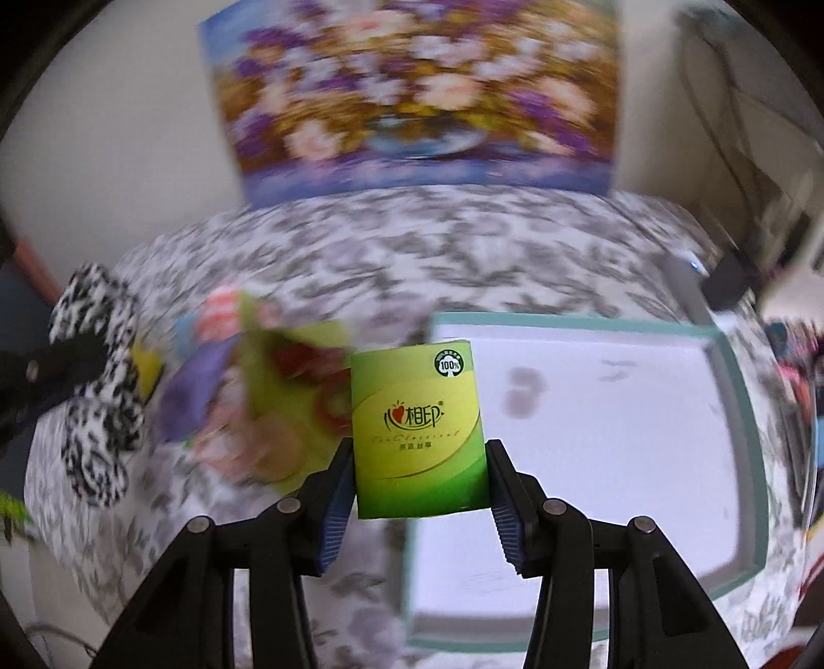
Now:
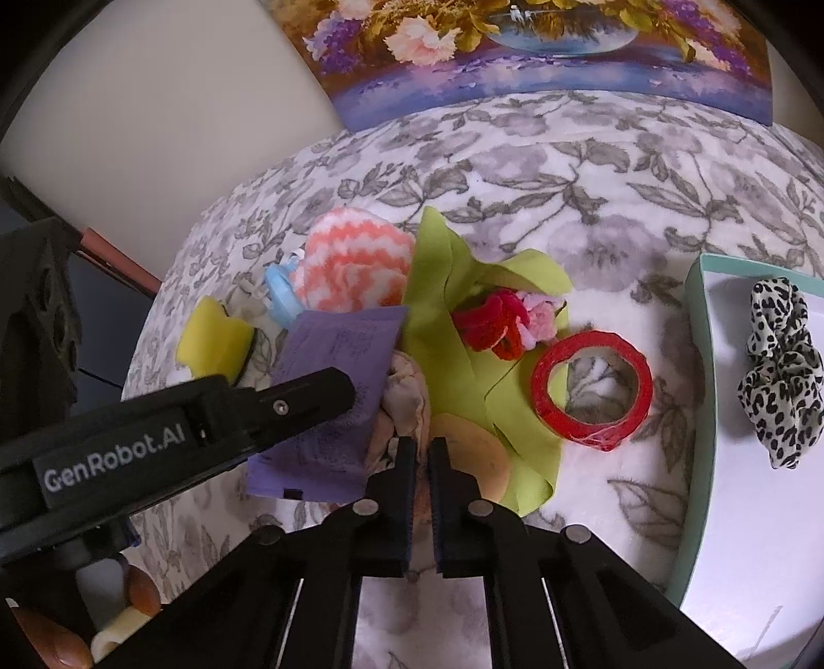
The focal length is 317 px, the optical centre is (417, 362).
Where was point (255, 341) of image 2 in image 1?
[163, 372]
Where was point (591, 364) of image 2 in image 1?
hidden
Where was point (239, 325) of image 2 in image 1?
[151, 359]
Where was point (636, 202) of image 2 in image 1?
[424, 280]
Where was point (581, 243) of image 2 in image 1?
[370, 313]
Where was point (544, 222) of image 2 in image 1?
[354, 298]
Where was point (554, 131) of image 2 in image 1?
[389, 225]
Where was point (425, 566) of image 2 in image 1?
hidden
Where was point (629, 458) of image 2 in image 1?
hidden
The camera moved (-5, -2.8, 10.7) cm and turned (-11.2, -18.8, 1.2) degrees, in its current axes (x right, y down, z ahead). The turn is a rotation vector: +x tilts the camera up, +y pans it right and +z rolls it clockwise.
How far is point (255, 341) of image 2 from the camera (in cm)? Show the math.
Same point in image 1: (163, 372)
Lens distortion: too large to triangulate
Depth ≈ 26.0 cm
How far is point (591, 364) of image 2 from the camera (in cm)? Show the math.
Same point in image 1: hidden, so can't triangulate
Depth ≈ 14.1 cm
